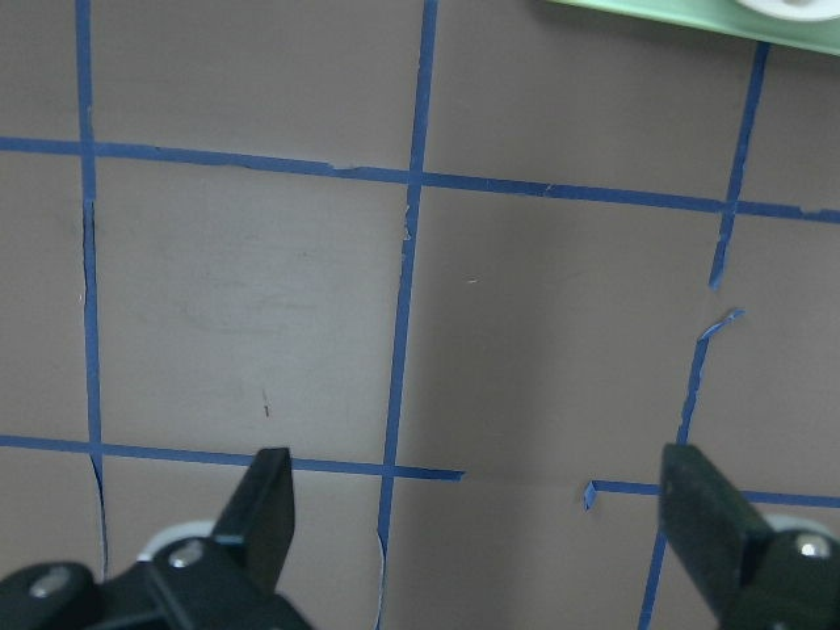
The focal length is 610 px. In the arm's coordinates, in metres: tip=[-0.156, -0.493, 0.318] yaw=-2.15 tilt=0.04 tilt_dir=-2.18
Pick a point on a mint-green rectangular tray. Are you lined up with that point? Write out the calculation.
Mint-green rectangular tray: pixel (820, 32)
Going straight down, the gripper lands at: (437, 278)
Gap right in the image ≈ 0.275 m
Gap up in the image ≈ 0.170 m
Image right, in the arm's axes = (cos(yaw), sin(yaw)) = (cos(-2.15), sin(-2.15)) = (-0.547, -0.837)
Image up, in the arm's axes = (-sin(yaw), cos(yaw)) = (0.837, -0.547)
Move = gap right · image right + gap up · image up = 0.275 · (-0.547, -0.837) + 0.170 · (0.837, -0.547) = (-0.008, -0.323) m
New position = tip + move = (-0.156, -0.493) + (-0.008, -0.323) = (-0.164, -0.816) m
Length of the move = √((-0.008)² + (-0.323)²) = 0.323 m
Lined up (within 0.02 m)? 0.323 ≥ 0.02, so no
